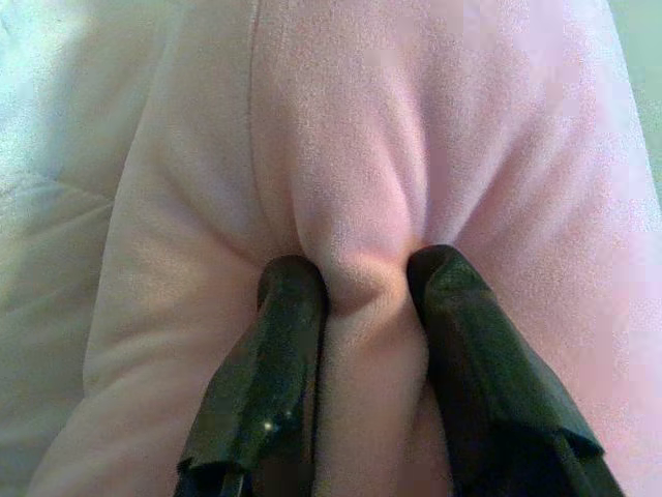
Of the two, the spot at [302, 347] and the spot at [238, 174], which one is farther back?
The spot at [238, 174].
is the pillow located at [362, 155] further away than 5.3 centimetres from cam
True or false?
True.
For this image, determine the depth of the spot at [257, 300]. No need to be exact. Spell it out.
Ten centimetres.
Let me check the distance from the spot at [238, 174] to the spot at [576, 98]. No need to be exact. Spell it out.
Eight centimetres.
